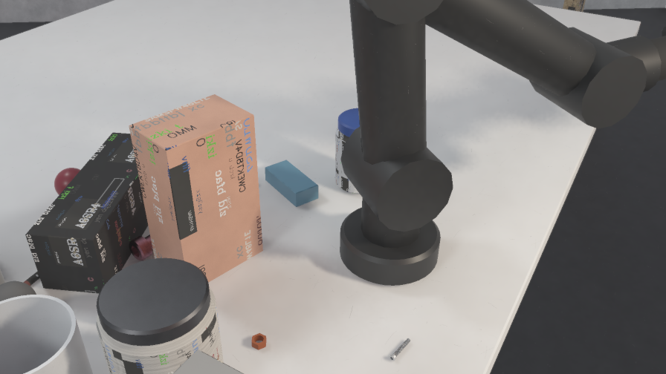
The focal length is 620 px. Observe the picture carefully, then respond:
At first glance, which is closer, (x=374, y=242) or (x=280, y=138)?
(x=374, y=242)

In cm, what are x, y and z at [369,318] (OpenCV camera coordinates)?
(3.5, 12.8, 60.0)

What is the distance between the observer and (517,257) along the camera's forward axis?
0.679m

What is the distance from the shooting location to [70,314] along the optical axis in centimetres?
47.8

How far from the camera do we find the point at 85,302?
24.17 inches

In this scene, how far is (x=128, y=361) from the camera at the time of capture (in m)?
0.443

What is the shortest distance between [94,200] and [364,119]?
0.961ft

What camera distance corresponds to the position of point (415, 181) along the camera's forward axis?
0.577 metres

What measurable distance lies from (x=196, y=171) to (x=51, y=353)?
0.199 m

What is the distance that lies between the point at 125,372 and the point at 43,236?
0.669ft

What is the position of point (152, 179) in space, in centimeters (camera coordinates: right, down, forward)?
(-16.8, -0.7, 57.7)

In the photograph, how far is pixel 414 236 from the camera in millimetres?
640

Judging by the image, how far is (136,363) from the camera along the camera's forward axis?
0.443m

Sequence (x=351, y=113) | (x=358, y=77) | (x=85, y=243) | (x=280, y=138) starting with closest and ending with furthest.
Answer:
(x=358, y=77)
(x=85, y=243)
(x=351, y=113)
(x=280, y=138)

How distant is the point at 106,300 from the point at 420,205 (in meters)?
0.295

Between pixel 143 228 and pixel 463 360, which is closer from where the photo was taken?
pixel 463 360

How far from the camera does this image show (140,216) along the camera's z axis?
69.2 centimetres
